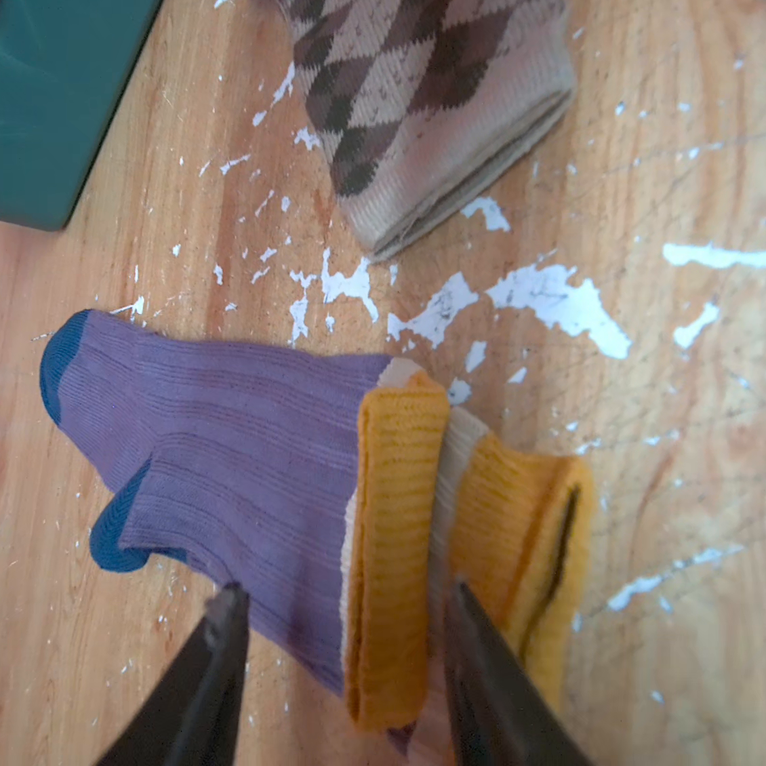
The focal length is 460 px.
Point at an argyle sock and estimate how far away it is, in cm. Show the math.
Location: (411, 72)
Edge pixels: (306, 109), (565, 7)
Size in the image = sqrt((565 - 306)^2 + (109 - 7)^2) = 278 px
Actual size: about 9.1 cm
Depth = focal length * actual size / size in the image = 460 * 9.1 / 278 = 15.1 cm
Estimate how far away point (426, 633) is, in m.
0.117
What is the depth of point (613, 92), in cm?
12.1
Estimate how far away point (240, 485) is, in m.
0.181
